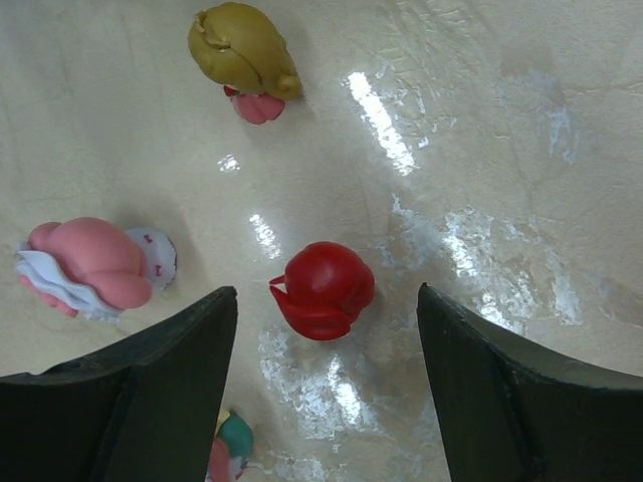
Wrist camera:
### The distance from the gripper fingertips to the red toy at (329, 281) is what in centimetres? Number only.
1.2

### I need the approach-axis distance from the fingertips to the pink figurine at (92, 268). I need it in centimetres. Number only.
1.2

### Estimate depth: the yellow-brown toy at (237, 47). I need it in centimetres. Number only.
15.0

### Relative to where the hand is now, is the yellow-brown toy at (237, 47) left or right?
left

